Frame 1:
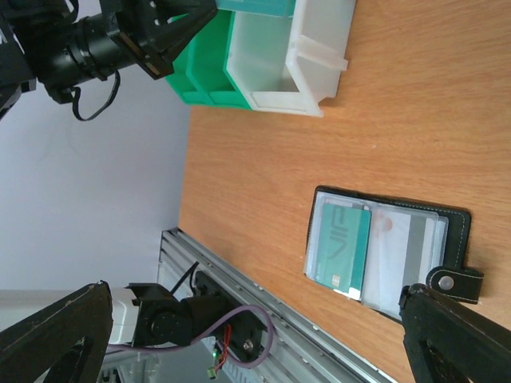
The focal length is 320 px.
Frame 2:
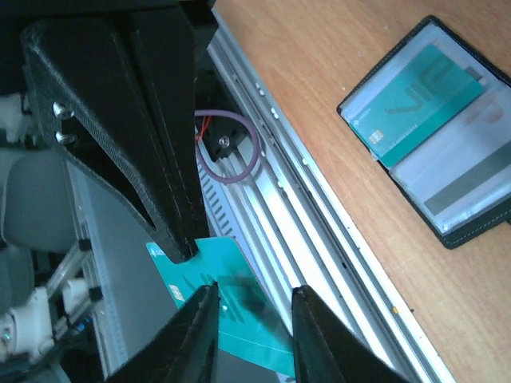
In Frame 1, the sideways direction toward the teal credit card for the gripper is right.
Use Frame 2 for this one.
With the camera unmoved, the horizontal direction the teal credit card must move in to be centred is left.
